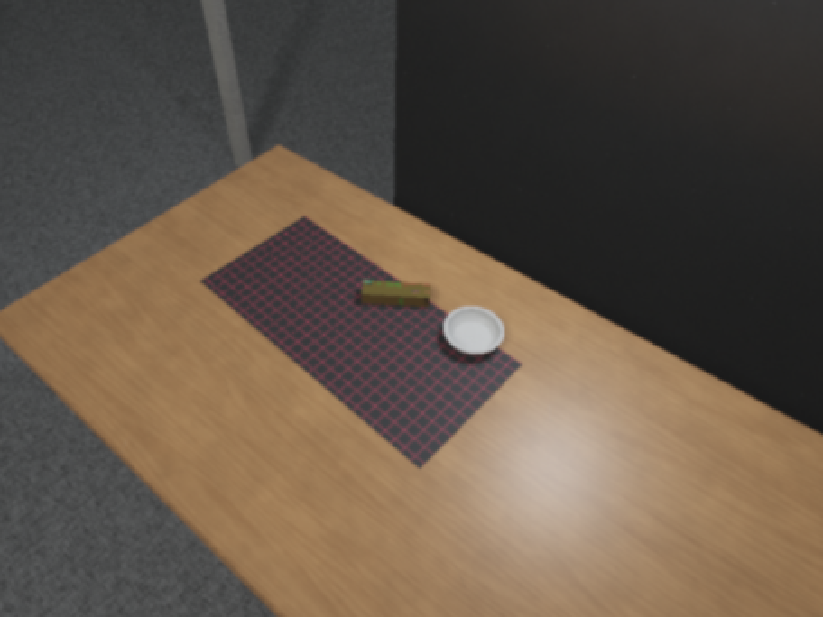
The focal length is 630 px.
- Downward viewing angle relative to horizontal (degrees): 49 deg
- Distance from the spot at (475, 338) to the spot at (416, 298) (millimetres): 99 millimetres
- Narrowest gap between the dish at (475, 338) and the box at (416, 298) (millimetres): 38 millimetres
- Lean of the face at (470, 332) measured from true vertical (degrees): 89 deg
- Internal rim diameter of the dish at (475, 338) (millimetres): 71 millimetres
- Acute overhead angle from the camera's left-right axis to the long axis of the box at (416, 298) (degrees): 3 deg
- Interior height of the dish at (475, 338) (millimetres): 16 millimetres
